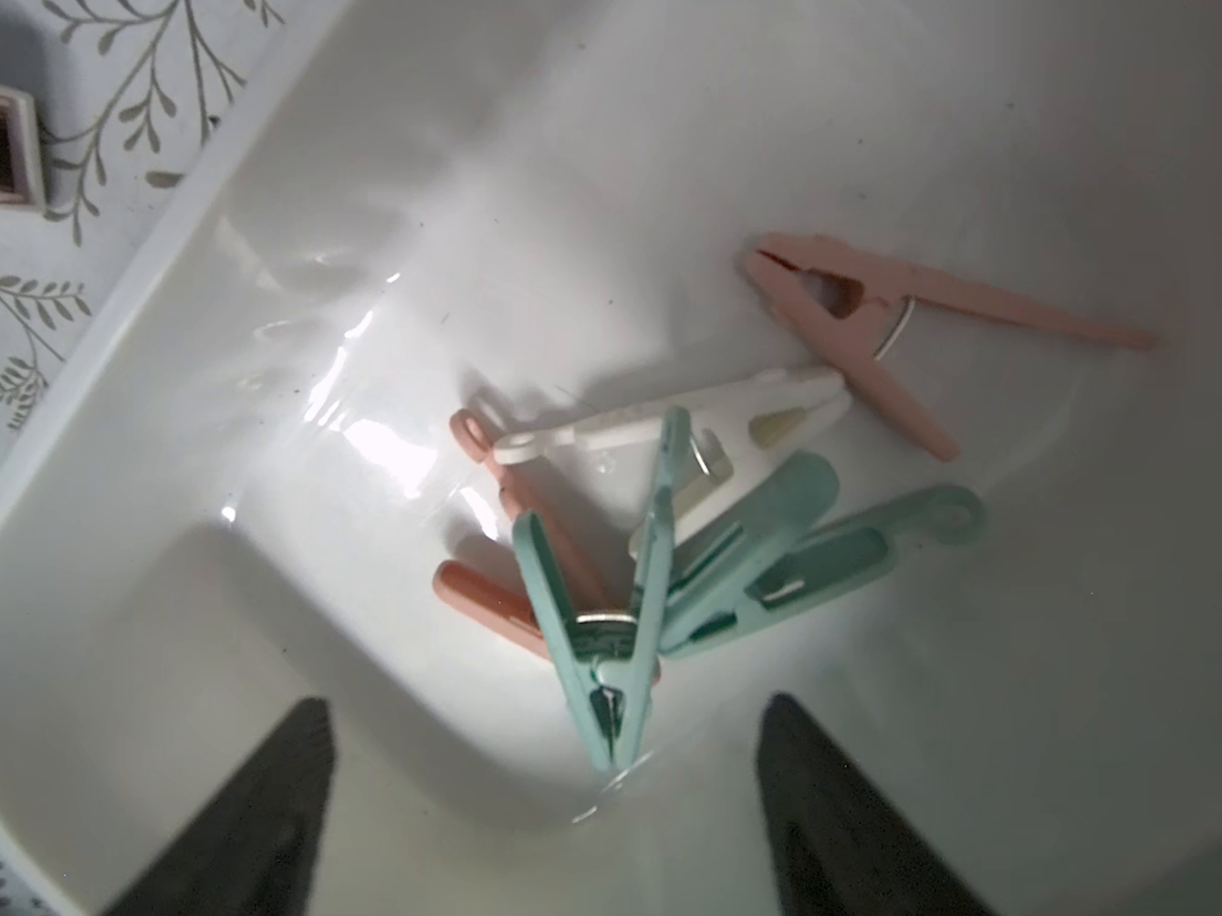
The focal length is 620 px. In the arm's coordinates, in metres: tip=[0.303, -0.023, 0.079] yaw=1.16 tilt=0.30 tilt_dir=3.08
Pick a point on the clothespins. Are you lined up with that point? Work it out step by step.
Clothespins: at (654, 556)
Where the gripper would land: (561, 592)
Error right in the picture ~ 0.020 m
Error up in the picture ~ 0.007 m
Picture right, in the arm's axes = (cos(yaw), sin(yaw)) = (cos(1.16), sin(1.16)) = (0.399, 0.917)
Picture up, in the arm's axes = (-sin(yaw), cos(yaw)) = (-0.917, 0.399)
Move = error right * picture right + error up * picture up = 0.020 * (0.399, 0.917) + 0.007 * (-0.917, 0.399) = (0.002, 0.021) m
New position = tip + move = (0.303, -0.023) + (0.002, 0.021) = (0.305, -0.002) m
Distance to move = sqrt(0.002**2 + 0.021**2) = 0.021 m
Lined up (within 0.02 m)? 0.021 >= 0.02, so no
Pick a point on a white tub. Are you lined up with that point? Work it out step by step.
White tub: at (616, 70)
Where the gripper would land: (561, 592)
Error right in the picture ~ 0.010 m
Error up in the picture ~ 0.103 m
Picture right, in the arm's axes = (cos(yaw), sin(yaw)) = (cos(1.16), sin(1.16)) = (0.399, 0.917)
Picture up, in the arm's axes = (-sin(yaw), cos(yaw)) = (-0.917, 0.399)
Move = error right * picture right + error up * picture up = 0.010 * (0.399, 0.917) + 0.103 * (-0.917, 0.399) = (-0.090, 0.050) m
New position = tip + move = (0.303, -0.023) + (-0.090, 0.050) = (0.213, 0.027) m
Distance to move = sqrt((-0.090)**2 + 0.050**2) = 0.103 m
Lined up (within 0.02 m)? 0.103 >= 0.02, so no
